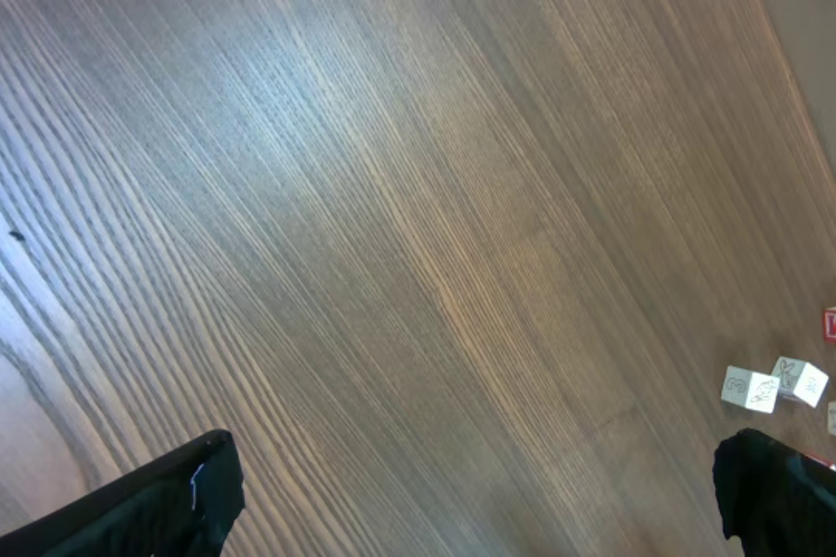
the tree cube near (750, 392) distance from fingertips (metres): 0.384
